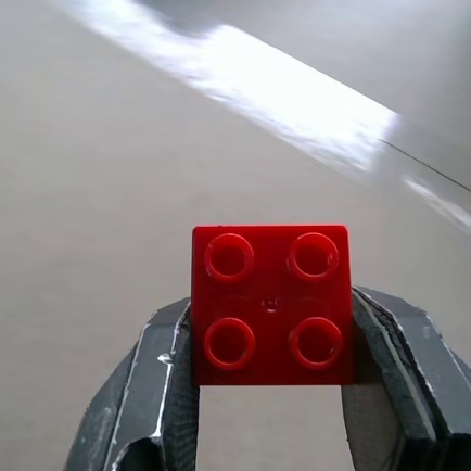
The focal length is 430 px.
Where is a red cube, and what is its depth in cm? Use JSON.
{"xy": [271, 293], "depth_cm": 8.3}
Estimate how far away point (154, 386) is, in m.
0.07
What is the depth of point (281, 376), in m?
0.08
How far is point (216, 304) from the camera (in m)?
0.08
